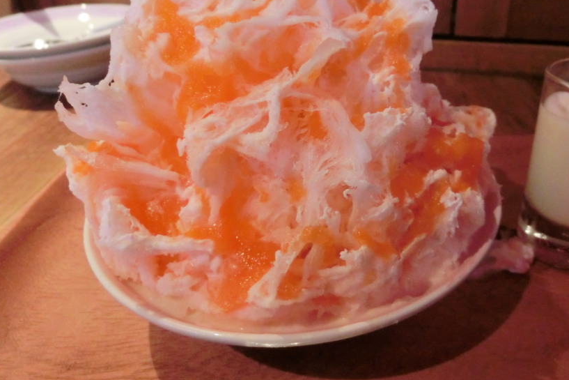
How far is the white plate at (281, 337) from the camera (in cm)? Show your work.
Edges: (82, 242), (501, 220)
True size ≈ 20.3 cm
Apparent size = √((501 − 82)² + (242 − 220)²) = 420 px
Focal length ≈ 470 px
Distance = focal length × true size ÷ apparent size = 470 × 20.3 ÷ 420 = 22.7 cm
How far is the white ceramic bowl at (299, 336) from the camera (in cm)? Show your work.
Edges: (83, 252), (496, 233)
True size ≈ 19.9 cm
Apparent size = √((496 − 83)² + (252 − 233)²) = 413 px
Distance = focal length × true size ÷ apparent size = 470 × 19.9 ÷ 413 = 22.6 cm
